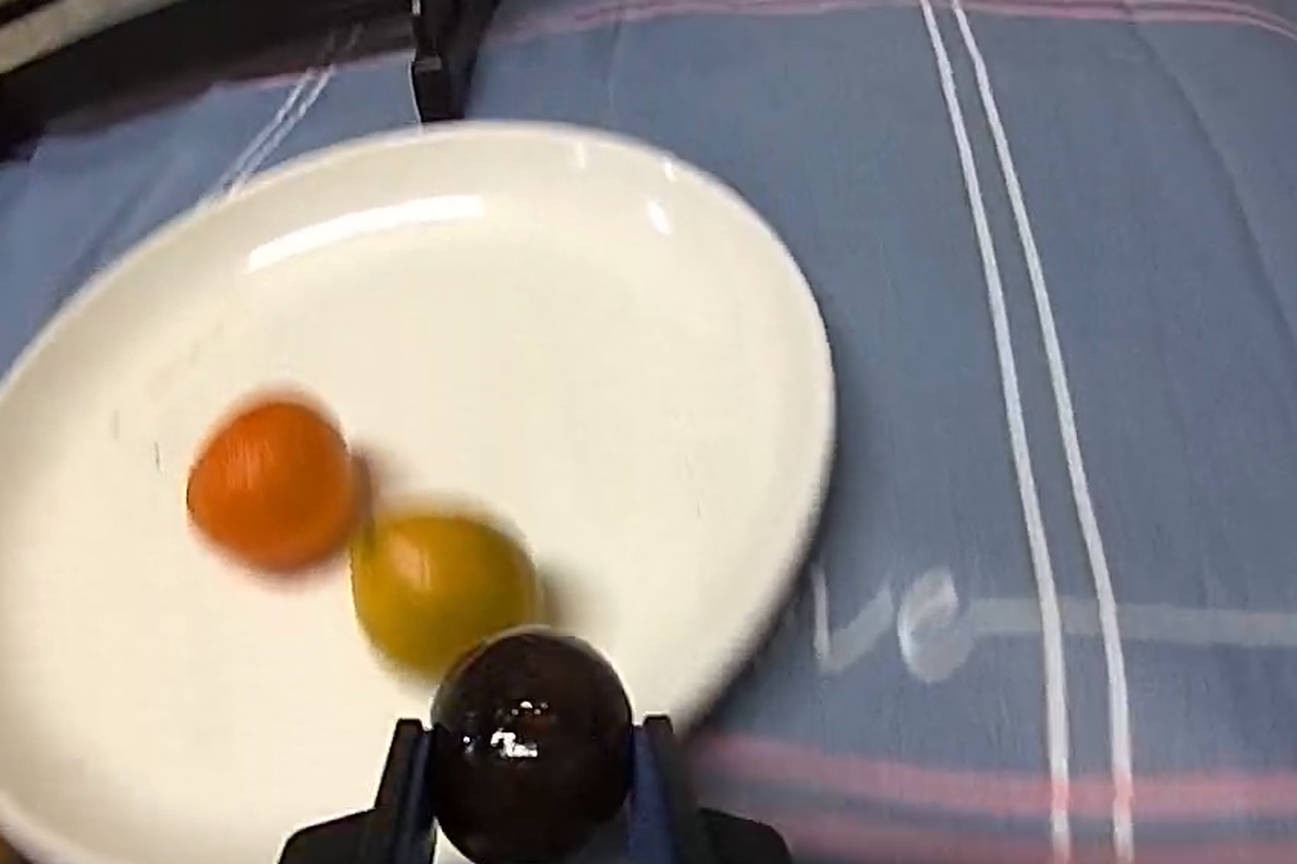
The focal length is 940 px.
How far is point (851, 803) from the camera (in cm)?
17.2
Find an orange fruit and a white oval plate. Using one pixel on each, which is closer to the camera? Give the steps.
Orange fruit: pixel (274, 494), depth ≈ 21.8 cm
White oval plate: pixel (554, 328), depth ≈ 26.8 cm
Compare the depths: 21.8 < 26.8
Closer: orange fruit
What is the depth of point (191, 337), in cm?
30.9
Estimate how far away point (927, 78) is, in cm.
29.6
